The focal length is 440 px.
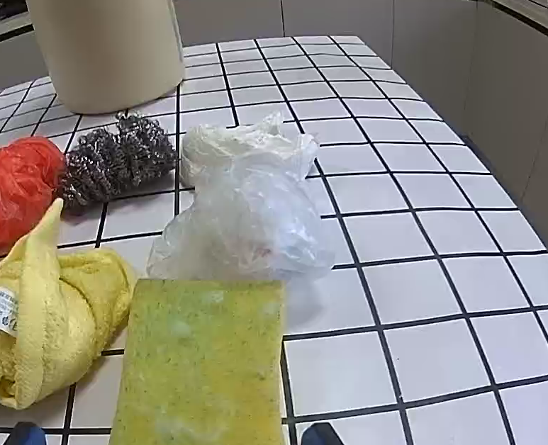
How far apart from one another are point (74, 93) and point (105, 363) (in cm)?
27.6

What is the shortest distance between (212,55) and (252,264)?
36.1cm

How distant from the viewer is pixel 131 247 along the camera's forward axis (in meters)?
0.23

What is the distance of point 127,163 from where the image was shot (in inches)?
9.63

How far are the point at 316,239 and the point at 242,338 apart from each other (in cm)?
5.1

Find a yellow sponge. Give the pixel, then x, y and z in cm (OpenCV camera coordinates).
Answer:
(203,401), at (-2.3, 6.0, 13.6)

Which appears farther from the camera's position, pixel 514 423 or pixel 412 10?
pixel 412 10

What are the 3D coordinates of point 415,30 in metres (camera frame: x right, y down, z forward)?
(0.604, -0.790, 1.589)

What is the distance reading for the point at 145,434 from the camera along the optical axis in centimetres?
12.5

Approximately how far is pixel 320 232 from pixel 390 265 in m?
0.06

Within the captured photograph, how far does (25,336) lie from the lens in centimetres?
13.2

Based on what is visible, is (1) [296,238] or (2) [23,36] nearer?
(1) [296,238]

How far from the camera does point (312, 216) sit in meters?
0.18

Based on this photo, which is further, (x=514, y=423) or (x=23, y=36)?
(x=23, y=36)

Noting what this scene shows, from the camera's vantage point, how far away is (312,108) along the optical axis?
1.153ft

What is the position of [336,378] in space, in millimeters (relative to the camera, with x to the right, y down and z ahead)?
(27, 62, 168)

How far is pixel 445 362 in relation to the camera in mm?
173

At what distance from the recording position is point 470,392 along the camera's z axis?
162 millimetres
